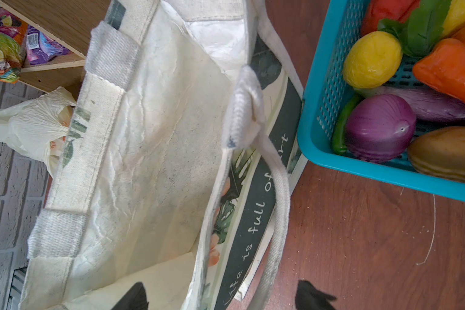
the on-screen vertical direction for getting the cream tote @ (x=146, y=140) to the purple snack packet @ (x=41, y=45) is up
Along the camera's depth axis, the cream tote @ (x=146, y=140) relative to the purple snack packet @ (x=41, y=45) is closer.
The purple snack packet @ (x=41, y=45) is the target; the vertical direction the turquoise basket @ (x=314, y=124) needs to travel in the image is up.
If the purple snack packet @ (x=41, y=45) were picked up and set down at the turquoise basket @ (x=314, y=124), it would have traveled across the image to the right.
